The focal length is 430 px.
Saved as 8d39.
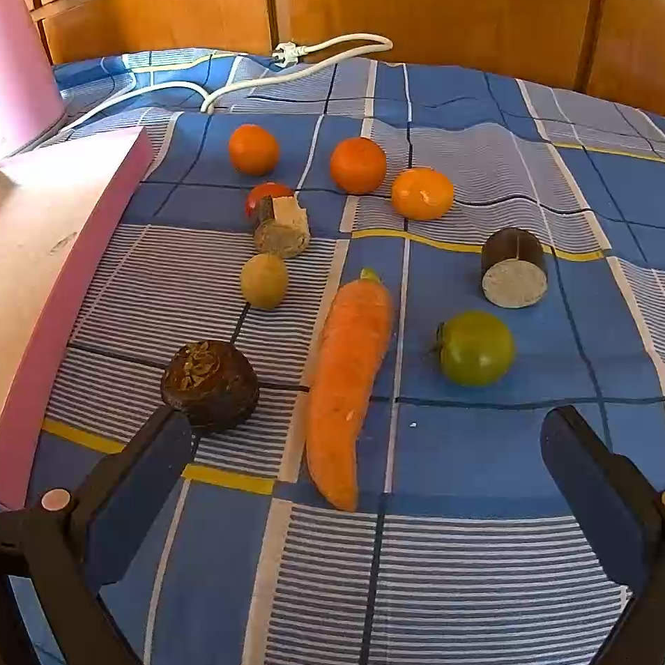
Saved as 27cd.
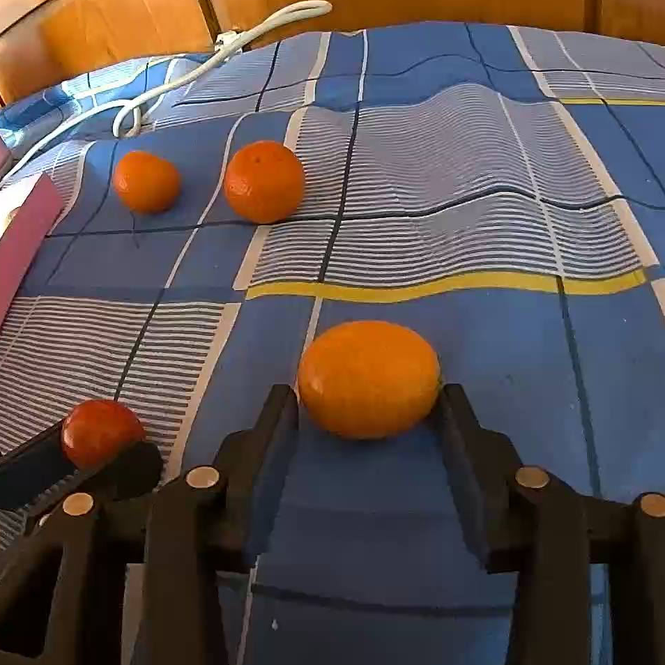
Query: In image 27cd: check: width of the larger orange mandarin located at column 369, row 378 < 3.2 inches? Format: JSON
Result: {"estimate": true}
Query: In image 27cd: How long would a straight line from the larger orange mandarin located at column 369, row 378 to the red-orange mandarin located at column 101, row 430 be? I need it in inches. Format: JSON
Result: {"estimate_in": 4}
